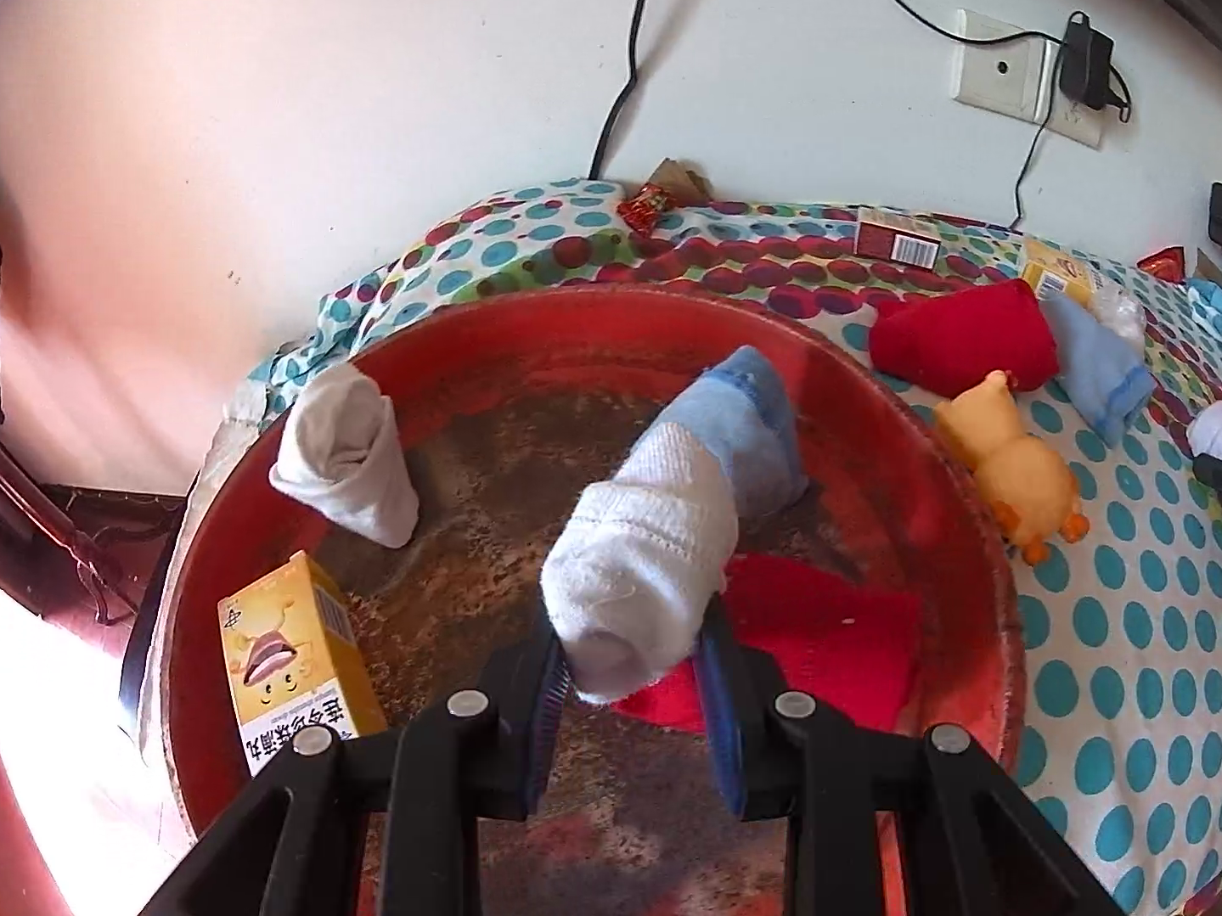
Q: How wide do my fingers need to spread to hold the white sock seen at <630, 577>?
(A) 4 cm
(B) 2 cm
A: (A) 4 cm
Q: How long would a straight line from the yellow box seen at <295, 665> to the red sock seen at <842, 643> be?
(A) 17 cm
(B) 42 cm
(C) 11 cm
(D) 27 cm
A: (A) 17 cm
